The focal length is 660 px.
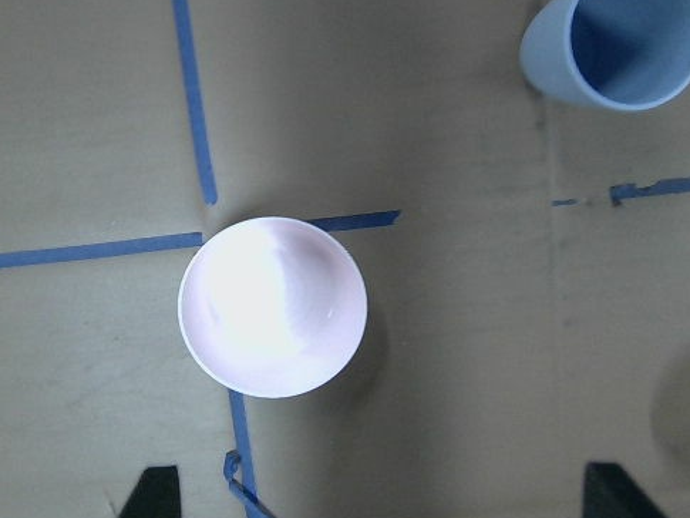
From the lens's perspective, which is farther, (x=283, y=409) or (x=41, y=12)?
(x=283, y=409)

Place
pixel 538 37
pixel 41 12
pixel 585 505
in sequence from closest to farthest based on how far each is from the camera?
pixel 585 505 < pixel 538 37 < pixel 41 12

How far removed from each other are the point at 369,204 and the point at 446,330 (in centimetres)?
10.8

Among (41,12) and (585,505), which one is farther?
(41,12)

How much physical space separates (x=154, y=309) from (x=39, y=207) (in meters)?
0.10

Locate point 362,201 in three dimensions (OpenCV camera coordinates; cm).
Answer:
(1.2, -4.0, 45.3)

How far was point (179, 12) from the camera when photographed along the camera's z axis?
0.42 m

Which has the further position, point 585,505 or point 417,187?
point 417,187

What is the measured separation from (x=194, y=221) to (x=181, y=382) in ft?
0.39

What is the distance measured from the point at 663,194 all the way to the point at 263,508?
0.37 m

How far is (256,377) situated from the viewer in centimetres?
44.2

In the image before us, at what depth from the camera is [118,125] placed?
1.415 feet

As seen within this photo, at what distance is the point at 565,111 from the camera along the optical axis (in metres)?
0.45

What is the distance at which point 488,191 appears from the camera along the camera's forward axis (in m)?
0.46

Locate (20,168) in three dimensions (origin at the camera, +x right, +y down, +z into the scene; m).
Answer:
(-0.216, -0.060, 0.433)

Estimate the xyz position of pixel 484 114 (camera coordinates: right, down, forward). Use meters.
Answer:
(0.095, -0.098, 0.446)

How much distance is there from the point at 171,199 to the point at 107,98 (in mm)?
78

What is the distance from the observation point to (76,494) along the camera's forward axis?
0.49m

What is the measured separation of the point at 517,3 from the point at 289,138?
0.18 m

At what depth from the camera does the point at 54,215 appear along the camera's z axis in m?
0.44

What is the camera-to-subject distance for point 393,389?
0.48 meters

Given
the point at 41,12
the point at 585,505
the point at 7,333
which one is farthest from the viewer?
the point at 7,333

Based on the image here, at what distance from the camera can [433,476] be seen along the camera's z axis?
503 millimetres
